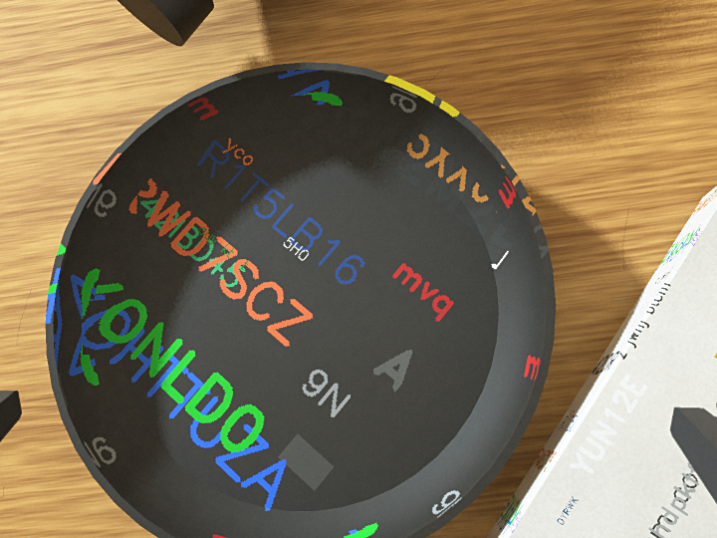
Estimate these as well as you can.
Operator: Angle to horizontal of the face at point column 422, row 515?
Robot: 67 degrees
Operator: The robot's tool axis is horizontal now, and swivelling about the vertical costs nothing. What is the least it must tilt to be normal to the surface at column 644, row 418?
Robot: 90 degrees
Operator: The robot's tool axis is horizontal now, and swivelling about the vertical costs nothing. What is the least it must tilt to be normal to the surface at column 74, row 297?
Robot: 23 degrees
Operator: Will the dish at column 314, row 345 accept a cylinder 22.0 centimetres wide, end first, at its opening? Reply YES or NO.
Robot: NO
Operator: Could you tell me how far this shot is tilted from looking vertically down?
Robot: 14 degrees
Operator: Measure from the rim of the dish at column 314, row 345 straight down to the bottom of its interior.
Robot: 1.6 centimetres
